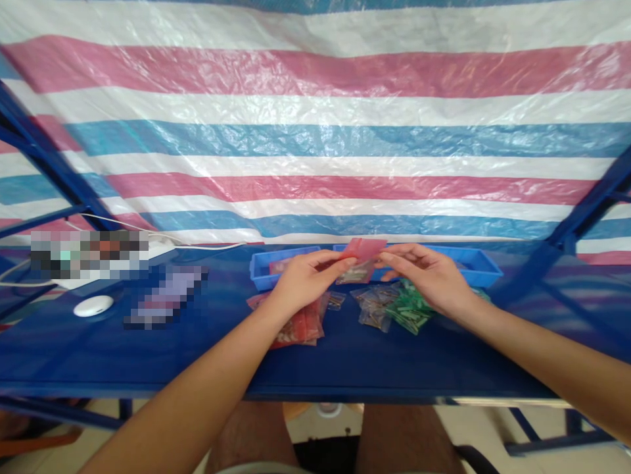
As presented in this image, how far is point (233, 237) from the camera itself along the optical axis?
2.062ft

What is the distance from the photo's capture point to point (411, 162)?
498mm

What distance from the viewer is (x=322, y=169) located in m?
0.490

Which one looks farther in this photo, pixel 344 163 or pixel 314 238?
pixel 314 238

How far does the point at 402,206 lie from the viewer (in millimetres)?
555

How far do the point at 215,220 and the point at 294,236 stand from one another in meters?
0.228

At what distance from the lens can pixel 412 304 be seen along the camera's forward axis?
1.137 ft

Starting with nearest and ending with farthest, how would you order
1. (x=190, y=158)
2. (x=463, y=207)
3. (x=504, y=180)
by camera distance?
(x=190, y=158) → (x=504, y=180) → (x=463, y=207)

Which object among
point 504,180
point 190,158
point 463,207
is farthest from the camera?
point 463,207

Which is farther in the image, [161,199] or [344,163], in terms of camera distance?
[161,199]

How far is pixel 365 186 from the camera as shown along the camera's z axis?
518 millimetres

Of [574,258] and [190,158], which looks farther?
[574,258]

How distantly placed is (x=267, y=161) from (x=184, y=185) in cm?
21.8

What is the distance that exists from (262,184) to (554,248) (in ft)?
2.489

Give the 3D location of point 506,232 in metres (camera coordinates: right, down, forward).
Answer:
(0.510, -0.016, 0.569)

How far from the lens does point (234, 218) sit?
1.898ft

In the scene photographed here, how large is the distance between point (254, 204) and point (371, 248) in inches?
12.74

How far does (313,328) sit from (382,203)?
41.6 centimetres

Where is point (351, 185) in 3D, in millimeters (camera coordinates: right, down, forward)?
(86, -164, 518)

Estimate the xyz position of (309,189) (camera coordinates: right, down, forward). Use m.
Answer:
(-0.014, -0.152, 0.522)

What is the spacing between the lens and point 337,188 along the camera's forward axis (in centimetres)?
52.7

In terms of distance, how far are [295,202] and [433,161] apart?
0.346m

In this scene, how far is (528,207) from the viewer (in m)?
0.508
